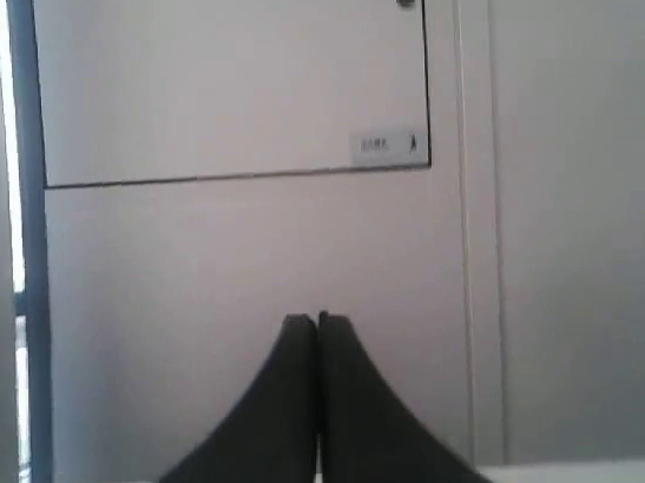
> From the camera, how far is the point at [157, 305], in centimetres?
It's 98.2 centimetres away.
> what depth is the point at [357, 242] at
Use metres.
I'd estimate 0.954 metres.
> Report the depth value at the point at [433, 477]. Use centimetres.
The depth is 6.8 centimetres.
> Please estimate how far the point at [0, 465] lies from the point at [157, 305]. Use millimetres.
The distance is about 367 millimetres.
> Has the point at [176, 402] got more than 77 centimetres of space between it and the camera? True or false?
true
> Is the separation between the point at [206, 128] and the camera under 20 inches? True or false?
false
